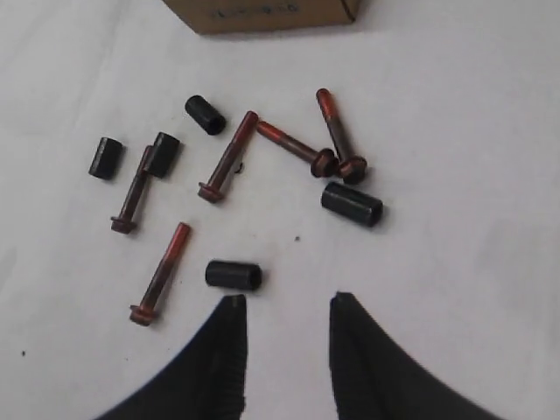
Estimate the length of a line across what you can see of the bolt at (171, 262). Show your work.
Physical size ≈ 7.7 cm
Edge pixels: (137, 323), (191, 230)
Apparent size = √((191 - 137)² + (323 - 230)²) = 108 px
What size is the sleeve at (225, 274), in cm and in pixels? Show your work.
Physical size ≈ 4.0 cm
Edge pixels: (205, 272), (261, 278)
Apparent size = √((261 - 205)² + (278 - 272)²) = 56 px
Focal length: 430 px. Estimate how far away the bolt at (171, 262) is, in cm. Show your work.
Depth = focal length · physical size / apparent size = 430 · 7.7 / 108 = 30.7 cm
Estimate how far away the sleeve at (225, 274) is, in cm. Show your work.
Depth = focal length · physical size / apparent size = 430 · 4.0 / 56 = 30.7 cm
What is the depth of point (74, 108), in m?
0.451
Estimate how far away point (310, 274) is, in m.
0.279
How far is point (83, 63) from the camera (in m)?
0.468
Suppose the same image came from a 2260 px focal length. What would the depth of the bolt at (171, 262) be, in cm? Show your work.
Depth = focal length · physical size / apparent size = 2260 · 7.7 / 108 = 161.1 cm
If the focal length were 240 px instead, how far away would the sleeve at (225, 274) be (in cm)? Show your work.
Depth = focal length · physical size / apparent size = 240 · 4.0 / 56 = 17.1 cm
